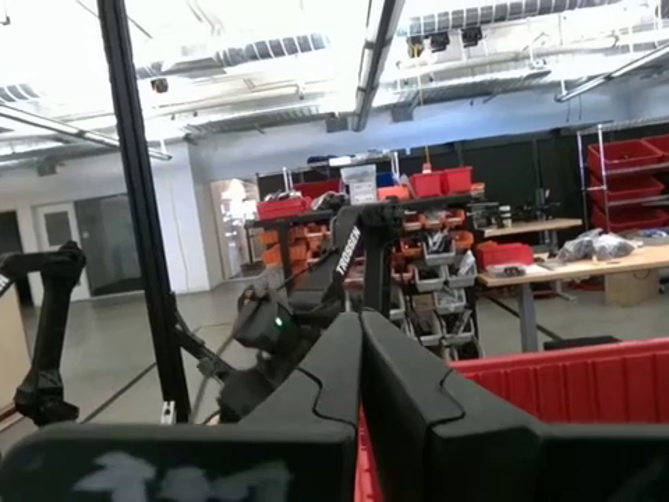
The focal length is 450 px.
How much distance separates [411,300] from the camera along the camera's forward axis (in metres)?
2.568

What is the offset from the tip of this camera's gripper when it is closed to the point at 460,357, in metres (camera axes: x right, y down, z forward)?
(0.693, 0.576, 2.432)

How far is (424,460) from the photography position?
0.201 feet

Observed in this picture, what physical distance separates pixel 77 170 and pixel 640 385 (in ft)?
19.640

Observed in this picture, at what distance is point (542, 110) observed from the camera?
523.7 centimetres

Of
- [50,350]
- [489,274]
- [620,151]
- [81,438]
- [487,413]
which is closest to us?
[81,438]

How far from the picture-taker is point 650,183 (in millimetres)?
4634

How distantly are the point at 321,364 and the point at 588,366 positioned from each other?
1.682 ft

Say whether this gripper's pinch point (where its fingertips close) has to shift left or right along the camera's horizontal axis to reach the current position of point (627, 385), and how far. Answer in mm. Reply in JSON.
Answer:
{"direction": "right", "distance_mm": 310}

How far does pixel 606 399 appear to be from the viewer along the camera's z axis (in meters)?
0.496

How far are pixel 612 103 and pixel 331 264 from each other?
18.741ft

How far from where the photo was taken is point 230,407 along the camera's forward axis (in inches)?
22.14

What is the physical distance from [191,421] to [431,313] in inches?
74.34

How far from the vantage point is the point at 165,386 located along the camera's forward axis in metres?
0.783

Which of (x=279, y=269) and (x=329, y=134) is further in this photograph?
(x=329, y=134)

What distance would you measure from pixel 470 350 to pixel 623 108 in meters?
4.212

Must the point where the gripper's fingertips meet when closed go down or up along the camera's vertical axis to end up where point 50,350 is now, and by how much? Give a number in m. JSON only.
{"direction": "down", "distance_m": 0.164}

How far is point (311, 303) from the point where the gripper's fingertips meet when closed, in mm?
524

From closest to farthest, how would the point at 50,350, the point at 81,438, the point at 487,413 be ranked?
the point at 81,438 < the point at 487,413 < the point at 50,350

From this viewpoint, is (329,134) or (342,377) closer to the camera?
(342,377)

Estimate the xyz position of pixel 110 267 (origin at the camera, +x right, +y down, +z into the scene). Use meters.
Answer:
(-2.710, 0.194, 5.293)

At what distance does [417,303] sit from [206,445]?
8.490 ft

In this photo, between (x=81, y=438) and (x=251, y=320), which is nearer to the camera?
(x=81, y=438)

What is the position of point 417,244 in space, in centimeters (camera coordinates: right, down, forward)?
(45.3, -3.4, 251.8)

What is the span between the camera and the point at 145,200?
0.771m

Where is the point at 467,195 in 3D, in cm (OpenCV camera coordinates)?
(69.8, -29.0, 241.7)

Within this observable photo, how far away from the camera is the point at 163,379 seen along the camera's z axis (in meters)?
0.782
